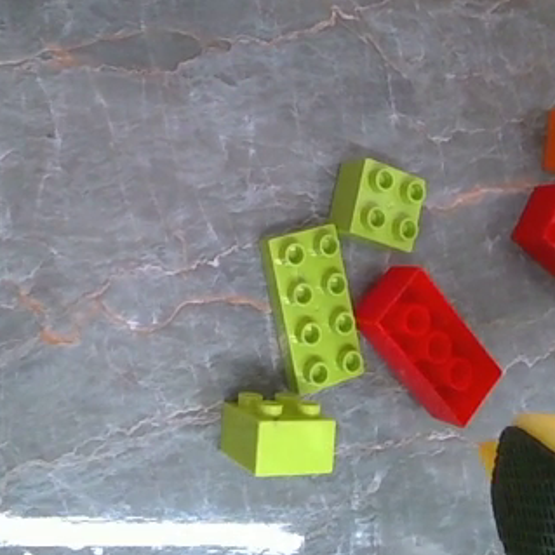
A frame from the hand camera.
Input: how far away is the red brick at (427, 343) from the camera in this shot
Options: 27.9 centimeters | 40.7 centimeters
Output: 27.9 centimeters
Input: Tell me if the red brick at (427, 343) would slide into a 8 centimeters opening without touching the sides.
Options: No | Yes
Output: Yes
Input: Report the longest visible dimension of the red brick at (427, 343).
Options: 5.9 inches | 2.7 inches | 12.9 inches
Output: 2.7 inches
